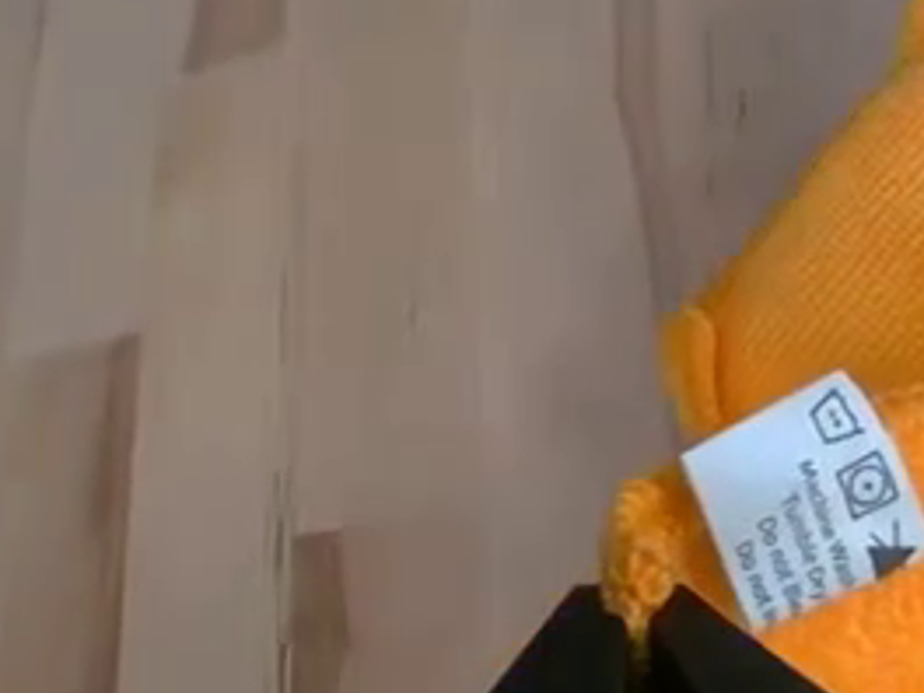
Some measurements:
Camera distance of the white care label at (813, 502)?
0.113 m

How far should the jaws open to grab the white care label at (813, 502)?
0.021 m

